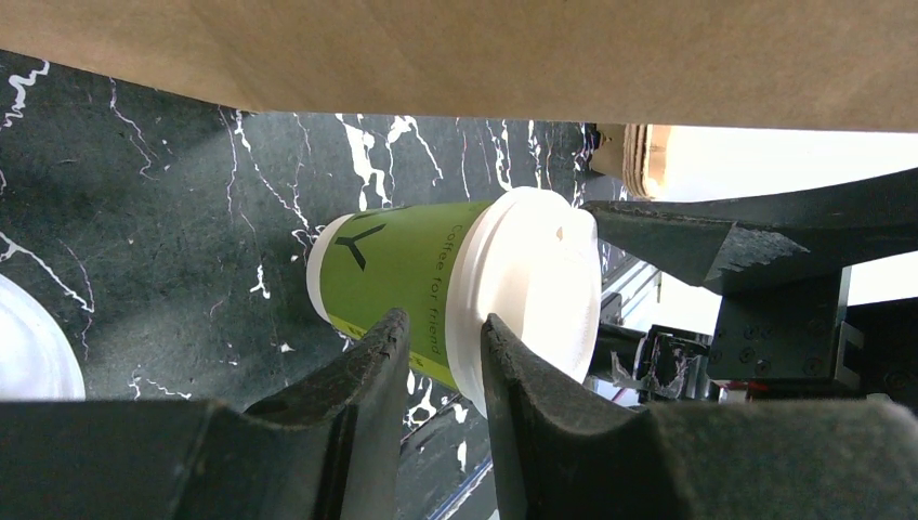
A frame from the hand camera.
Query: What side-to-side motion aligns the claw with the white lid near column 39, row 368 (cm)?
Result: left 10.4
